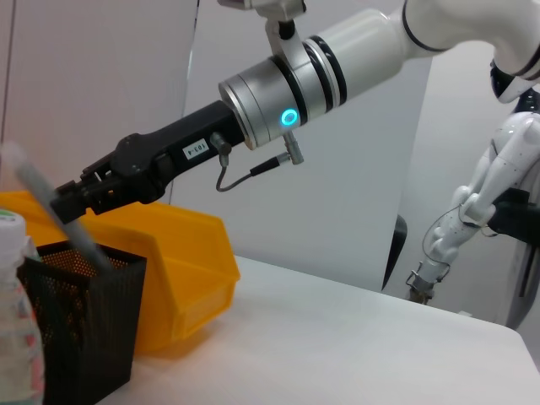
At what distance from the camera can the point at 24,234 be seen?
21.8 cm

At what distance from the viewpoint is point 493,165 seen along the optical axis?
190.4 centimetres

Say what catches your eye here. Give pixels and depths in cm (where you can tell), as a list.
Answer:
- long grey art knife [44, 199]
- pen holder [80, 326]: 36.5 cm

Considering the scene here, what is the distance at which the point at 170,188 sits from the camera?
36.98 inches

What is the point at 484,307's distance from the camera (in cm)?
245.7

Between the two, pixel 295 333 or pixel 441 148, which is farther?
pixel 441 148

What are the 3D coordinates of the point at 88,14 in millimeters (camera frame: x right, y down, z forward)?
(-210, -227, 620)

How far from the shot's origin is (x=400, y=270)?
2.613 meters

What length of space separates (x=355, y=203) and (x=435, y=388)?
389 mm

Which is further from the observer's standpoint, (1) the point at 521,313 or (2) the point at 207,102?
(1) the point at 521,313

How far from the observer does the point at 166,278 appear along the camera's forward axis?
1.477ft

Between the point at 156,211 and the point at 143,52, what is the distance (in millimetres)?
282

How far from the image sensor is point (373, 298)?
78.9 cm

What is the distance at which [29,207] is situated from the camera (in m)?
0.496

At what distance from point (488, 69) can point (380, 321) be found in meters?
2.066

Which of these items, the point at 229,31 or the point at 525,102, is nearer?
the point at 229,31

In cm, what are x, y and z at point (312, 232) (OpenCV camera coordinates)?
(8.4, 4.9, 89.3)

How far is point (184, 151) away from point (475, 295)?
7.748 feet
